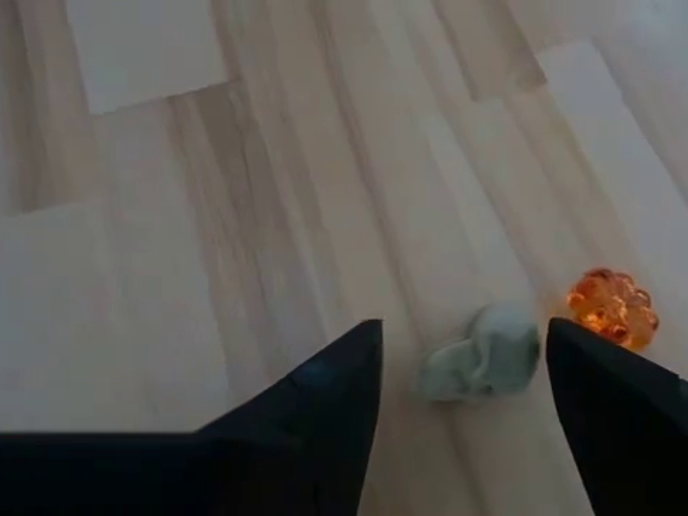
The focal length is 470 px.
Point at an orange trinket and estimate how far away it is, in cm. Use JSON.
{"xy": [615, 307], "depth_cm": 12.0}
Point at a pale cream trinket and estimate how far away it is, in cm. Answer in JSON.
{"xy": [479, 356], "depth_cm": 11.7}
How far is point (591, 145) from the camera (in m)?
0.148
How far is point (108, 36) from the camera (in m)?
0.146
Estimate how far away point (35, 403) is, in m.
0.114
